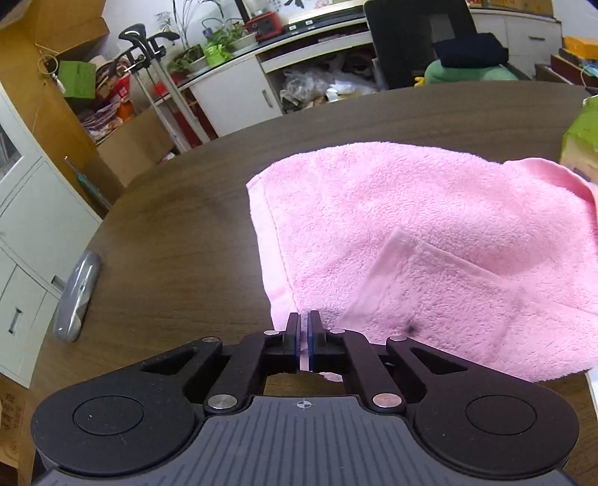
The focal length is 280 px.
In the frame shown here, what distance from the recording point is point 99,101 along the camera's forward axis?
128.9 cm

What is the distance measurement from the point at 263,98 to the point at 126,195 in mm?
996

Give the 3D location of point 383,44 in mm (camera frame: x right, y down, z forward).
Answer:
(280, -752, 775)

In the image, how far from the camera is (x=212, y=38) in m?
1.114

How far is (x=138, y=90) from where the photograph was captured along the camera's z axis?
4.261ft

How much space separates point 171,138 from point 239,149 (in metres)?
1.268

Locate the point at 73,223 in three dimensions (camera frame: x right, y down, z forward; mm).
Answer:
(-958, -121, 856)

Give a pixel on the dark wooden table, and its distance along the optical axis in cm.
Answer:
(168, 231), 29.5 cm

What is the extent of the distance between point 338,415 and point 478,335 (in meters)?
0.094

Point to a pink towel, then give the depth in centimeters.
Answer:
(429, 231), 13.6 centimeters

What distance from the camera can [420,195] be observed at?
15.1 centimetres

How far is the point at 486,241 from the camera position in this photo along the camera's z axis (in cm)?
13.2

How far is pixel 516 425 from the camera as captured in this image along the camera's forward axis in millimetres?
38

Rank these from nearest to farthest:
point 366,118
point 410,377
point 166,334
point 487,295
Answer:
point 410,377 → point 487,295 → point 166,334 → point 366,118

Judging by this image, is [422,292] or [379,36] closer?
[422,292]

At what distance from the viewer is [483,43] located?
1.990ft

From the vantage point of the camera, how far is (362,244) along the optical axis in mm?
148

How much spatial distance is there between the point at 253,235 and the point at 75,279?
0.283 m

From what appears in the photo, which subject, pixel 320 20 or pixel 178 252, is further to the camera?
pixel 320 20
